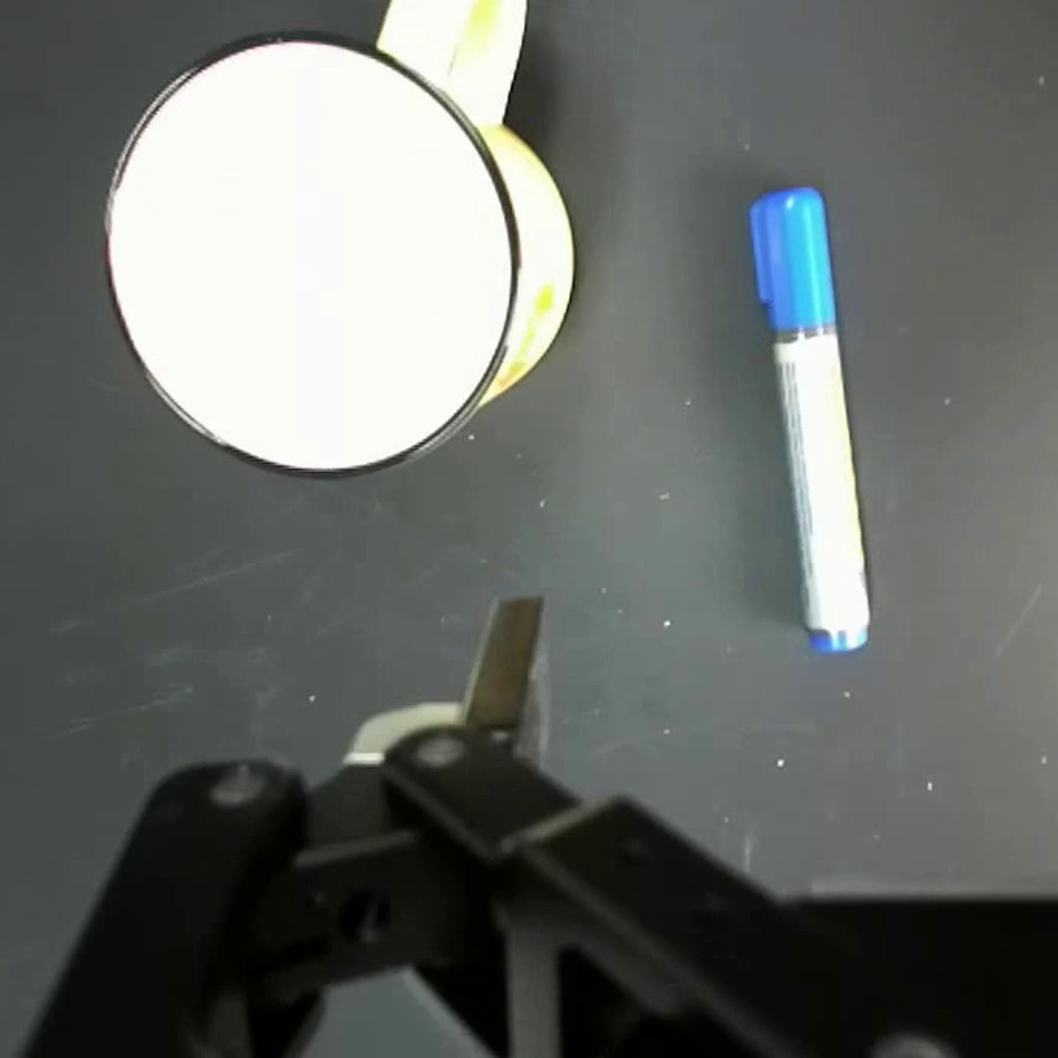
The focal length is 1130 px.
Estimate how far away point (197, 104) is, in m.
0.244
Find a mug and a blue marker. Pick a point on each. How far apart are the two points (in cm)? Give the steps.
Mug: pixel (339, 251), depth ~ 24.7 cm
Blue marker: pixel (786, 217), depth ~ 30.1 cm
Offset in the image plane ~ 10.6 cm
Depth offset = 30.1 - 24.7 = 5.4 cm
Distance = sqrt(offset in the image plane**2 + depth offset**2) = sqrt(10.6**2 + 5.4**2) = 11.9 cm
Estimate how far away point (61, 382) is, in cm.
35.8
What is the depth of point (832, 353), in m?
0.311
